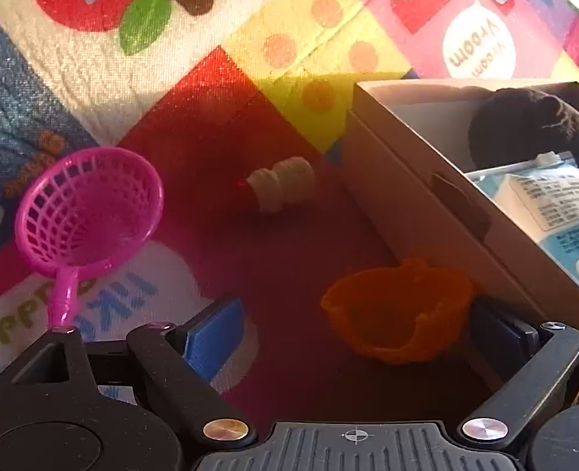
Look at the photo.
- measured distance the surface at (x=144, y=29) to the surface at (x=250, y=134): 0.098 m
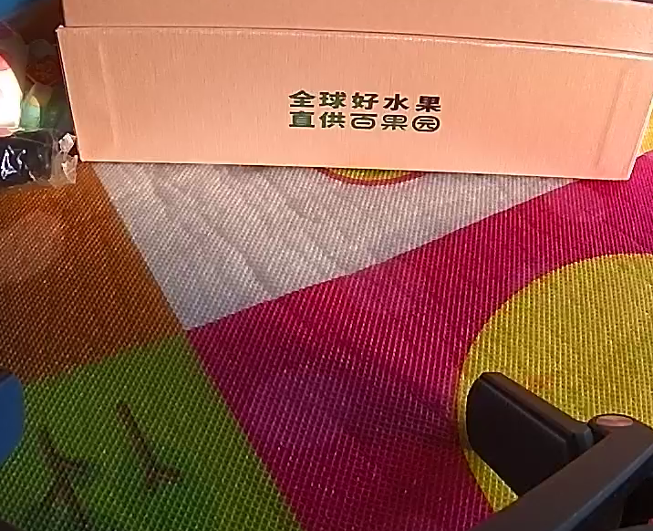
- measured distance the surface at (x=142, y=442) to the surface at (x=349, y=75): 0.126 m
